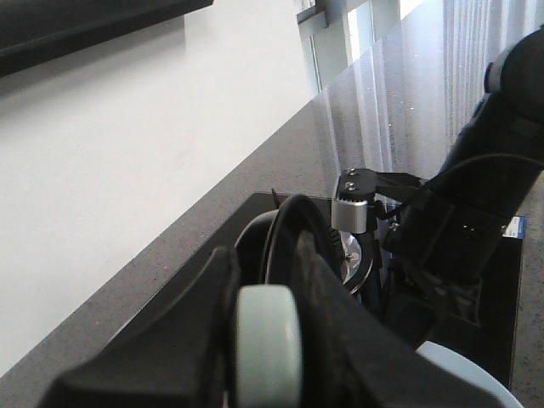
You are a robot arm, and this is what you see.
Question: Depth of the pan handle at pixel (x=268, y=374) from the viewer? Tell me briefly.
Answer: Close to 8.0 centimeters.

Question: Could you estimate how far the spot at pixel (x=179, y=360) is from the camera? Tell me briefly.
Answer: It's roughly 6.3 centimeters from the lens.

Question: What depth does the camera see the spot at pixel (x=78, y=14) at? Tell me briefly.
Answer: The camera is 47.1 centimeters from the spot at pixel (x=78, y=14).

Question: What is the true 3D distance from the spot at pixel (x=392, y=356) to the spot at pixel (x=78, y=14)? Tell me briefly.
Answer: Around 51.5 centimeters.

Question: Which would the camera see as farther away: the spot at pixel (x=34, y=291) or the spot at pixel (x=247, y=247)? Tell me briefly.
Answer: The spot at pixel (x=34, y=291) sits farther back.

